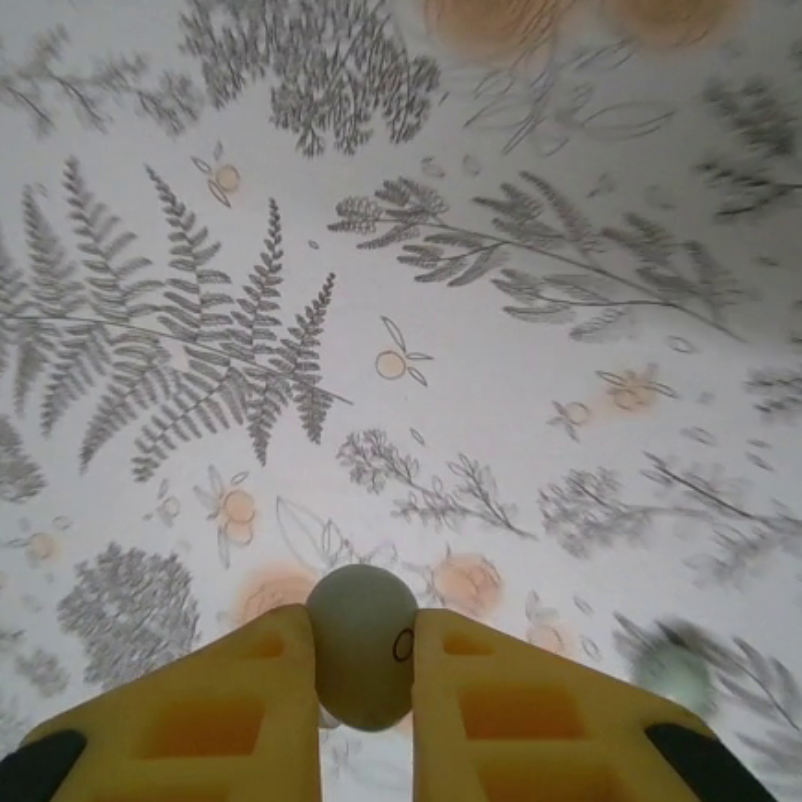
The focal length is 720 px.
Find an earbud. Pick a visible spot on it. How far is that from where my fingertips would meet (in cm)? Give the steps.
Where the fingertips would meet: at (362, 646), depth: about 9.3 cm
Earbud: at (362, 653), depth: about 8.7 cm
Forward = object depth - fingertip depth = 8.7 - 9.3 = -0.6 cm
Right of the fingertips: about 0.0 cm
Down from the fingertips: about -0.2 cm
Straight-line distance = sqrt(forward^2 + right^2 + down^2) = sqrt((-0.6)^2 + 0.0^2 + (-0.2)^2) = 0.6 cm
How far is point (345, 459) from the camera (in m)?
0.212
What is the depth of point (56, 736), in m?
0.062
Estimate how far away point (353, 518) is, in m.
0.213
